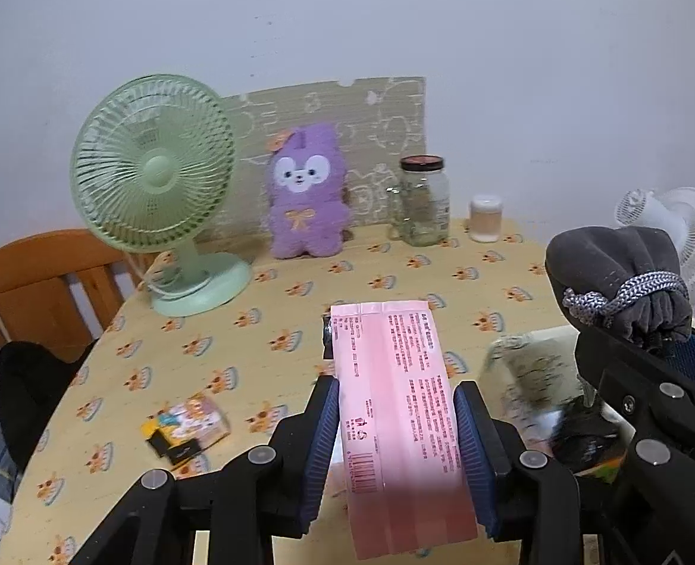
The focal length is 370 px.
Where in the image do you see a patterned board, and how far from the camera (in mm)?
(378, 115), 613 mm

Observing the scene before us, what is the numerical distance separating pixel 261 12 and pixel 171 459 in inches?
26.21

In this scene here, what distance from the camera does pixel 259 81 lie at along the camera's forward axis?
57.0 cm

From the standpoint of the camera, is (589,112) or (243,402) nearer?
(243,402)

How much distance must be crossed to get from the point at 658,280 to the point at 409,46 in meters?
0.625

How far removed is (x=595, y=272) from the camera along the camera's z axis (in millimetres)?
101

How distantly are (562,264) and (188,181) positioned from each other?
1.343 ft

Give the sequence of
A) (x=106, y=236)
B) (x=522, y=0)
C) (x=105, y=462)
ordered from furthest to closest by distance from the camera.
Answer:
(x=522, y=0), (x=106, y=236), (x=105, y=462)

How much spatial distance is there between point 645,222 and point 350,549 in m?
0.721

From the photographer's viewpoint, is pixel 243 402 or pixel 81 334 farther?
pixel 81 334

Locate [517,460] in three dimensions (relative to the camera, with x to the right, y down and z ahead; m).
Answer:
(0.038, 0.041, 0.071)

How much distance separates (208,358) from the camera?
0.407 m

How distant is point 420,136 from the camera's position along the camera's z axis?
2.071 ft

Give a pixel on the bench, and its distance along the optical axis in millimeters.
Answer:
(295, 294), 513 millimeters

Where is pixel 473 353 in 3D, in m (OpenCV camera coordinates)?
(0.131, 0.075, 0.361)

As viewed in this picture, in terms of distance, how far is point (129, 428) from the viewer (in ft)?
1.031

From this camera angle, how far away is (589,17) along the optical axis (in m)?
0.481

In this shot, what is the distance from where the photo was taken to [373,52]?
0.554 m

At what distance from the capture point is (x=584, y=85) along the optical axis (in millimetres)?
562

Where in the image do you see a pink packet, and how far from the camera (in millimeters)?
(399, 413), 113 millimeters
